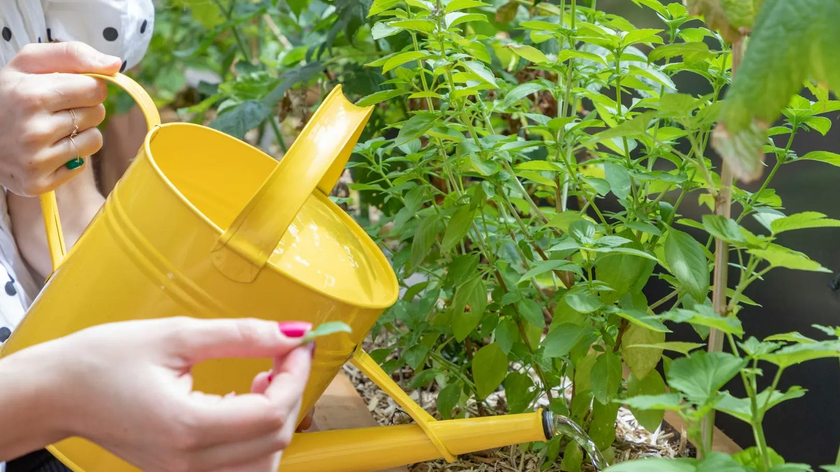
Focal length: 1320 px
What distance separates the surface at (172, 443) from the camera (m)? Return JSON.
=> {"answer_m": 0.782}
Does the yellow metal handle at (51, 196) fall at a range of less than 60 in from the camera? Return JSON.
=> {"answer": true}
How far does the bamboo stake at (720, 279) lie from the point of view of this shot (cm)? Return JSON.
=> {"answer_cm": 89.5}
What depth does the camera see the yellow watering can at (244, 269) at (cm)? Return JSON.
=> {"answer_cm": 87.1}
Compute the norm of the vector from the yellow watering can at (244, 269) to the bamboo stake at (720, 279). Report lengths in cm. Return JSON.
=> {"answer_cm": 31.9}
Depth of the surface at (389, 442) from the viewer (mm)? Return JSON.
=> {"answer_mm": 1041}
